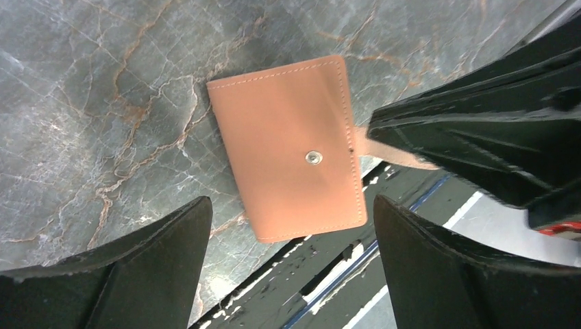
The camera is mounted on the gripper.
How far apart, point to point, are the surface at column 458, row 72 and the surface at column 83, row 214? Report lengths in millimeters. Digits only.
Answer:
306
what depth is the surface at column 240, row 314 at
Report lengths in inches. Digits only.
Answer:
8.8
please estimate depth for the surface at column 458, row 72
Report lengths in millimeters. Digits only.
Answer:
269
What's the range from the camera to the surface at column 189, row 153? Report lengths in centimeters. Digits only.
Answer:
17.4
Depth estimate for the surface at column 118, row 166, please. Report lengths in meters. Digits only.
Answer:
0.158
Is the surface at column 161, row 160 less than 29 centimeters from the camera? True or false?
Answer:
True
